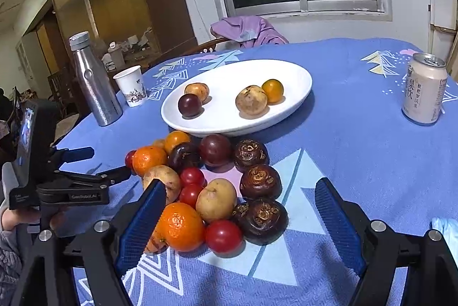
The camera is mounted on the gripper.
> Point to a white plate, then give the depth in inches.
[294, 78], 15.1 inches
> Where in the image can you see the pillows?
Not found.
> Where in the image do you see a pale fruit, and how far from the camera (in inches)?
[252, 100], 12.2 inches
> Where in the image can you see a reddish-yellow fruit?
[198, 92]
